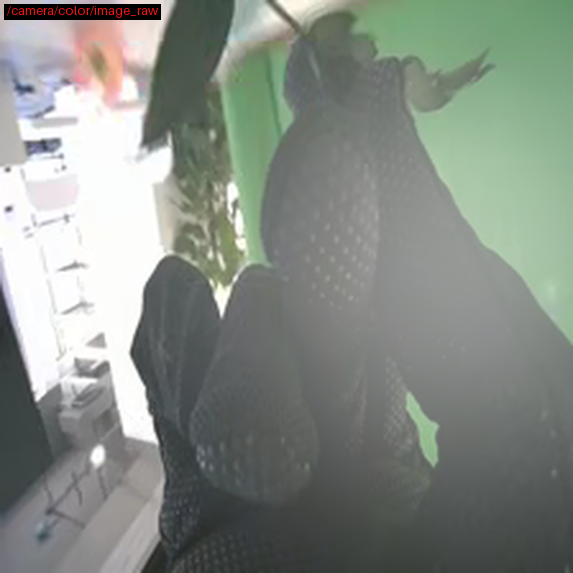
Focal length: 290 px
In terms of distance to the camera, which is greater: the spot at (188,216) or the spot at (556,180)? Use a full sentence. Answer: Between the spot at (188,216) and the spot at (556,180), the greater distance from the camera belongs to the spot at (188,216).
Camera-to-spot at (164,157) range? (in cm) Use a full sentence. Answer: From the viewpoint of this photo, the spot at (164,157) is 250.7 cm away.
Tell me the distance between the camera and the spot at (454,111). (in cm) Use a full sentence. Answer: The distance from the camera to the spot at (454,111) is 97.4 cm.
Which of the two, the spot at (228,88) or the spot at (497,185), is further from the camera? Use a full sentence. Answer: Of the spot at (228,88) and the spot at (497,185), the one with the larger depth is the spot at (228,88).
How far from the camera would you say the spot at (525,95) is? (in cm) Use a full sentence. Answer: The range from the camera to the spot at (525,95) is 90.5 cm.
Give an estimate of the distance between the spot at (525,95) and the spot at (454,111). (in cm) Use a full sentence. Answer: The distance separating the spot at (525,95) and the spot at (454,111) is roughly 20.0 cm.
